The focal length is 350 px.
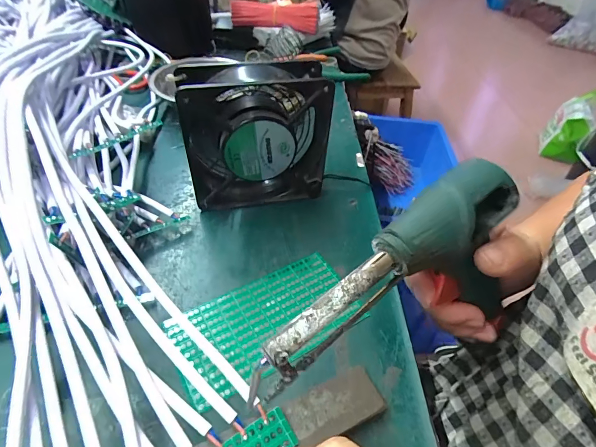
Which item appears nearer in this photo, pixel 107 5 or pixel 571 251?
pixel 571 251

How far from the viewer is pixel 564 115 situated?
2063mm

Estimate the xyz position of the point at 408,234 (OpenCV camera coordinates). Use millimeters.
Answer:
(58, 6, 187)

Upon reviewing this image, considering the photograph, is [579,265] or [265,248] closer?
[579,265]

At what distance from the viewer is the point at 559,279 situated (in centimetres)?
19.6

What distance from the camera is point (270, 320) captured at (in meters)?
0.25

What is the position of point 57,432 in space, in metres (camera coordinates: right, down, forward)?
(-0.122, 0.106, 0.179)

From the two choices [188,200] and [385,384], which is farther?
[188,200]

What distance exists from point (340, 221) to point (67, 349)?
0.749 feet

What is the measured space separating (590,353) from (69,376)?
264 millimetres

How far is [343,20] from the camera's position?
106.3cm

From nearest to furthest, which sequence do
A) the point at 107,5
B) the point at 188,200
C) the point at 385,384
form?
the point at 385,384, the point at 188,200, the point at 107,5

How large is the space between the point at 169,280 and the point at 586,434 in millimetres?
274

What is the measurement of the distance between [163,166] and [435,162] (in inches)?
44.05

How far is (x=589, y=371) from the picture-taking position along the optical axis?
165 mm

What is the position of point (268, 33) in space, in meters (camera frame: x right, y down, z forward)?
(-0.051, -0.321, 0.599)

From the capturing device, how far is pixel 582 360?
0.17 meters

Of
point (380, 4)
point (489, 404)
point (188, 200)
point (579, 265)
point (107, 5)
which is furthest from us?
point (380, 4)

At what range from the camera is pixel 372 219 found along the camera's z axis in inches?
13.20

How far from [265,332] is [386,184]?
0.99m

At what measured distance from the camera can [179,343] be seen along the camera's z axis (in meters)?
0.21

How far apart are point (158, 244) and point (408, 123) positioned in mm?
1073

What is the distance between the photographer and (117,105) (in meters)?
0.40
